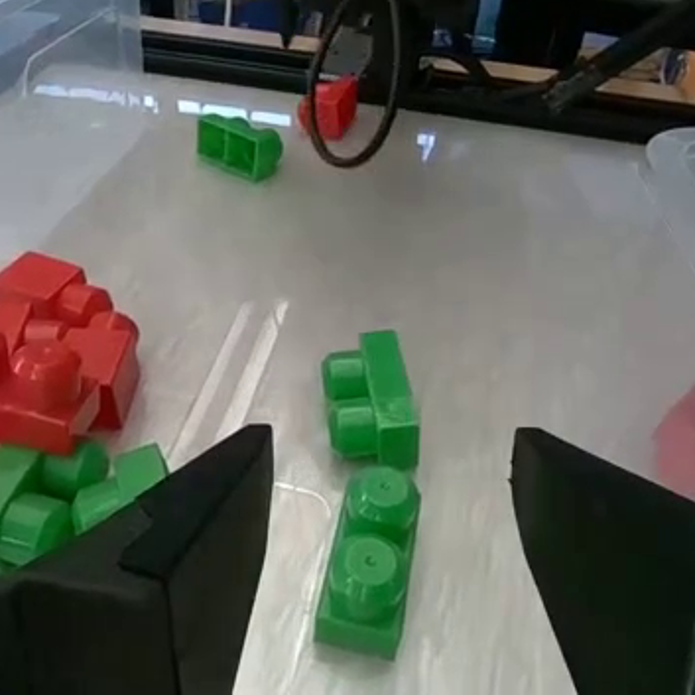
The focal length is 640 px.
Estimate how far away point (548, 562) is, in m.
0.090
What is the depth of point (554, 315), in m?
0.398
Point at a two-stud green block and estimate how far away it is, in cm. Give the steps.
Location: (375, 420)
Endpoints: (328, 408), (412, 398)
Apparent span = sqrt((412 - 328)^2 + (408 - 398)^2) = 85 px
Actual span ≈ 4.0 cm
Distance = focal length * actual span / apparent span = 640 * 4.0 / 85 = 30.1 cm
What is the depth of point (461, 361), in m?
0.363
